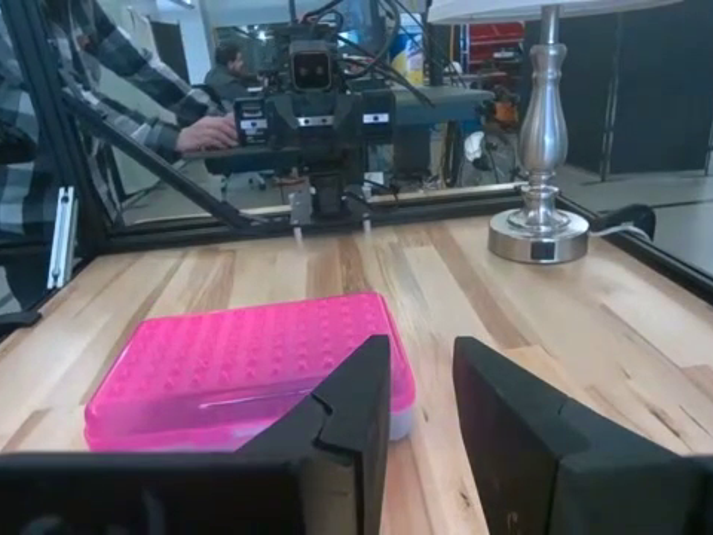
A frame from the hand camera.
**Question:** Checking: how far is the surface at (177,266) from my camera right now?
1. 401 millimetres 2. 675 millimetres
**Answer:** 2.

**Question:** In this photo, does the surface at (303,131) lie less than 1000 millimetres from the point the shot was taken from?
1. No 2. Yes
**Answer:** 2.

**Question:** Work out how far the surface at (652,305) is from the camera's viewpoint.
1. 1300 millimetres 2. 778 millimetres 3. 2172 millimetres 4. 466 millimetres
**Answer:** 4.

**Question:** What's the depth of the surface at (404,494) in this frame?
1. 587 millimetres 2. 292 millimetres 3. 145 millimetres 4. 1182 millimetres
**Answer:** 2.

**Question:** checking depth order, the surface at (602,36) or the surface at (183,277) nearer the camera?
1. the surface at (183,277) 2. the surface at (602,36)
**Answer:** 1.

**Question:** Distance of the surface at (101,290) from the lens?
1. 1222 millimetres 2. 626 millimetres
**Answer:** 2.

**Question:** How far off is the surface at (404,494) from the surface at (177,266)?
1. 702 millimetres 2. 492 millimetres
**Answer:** 2.

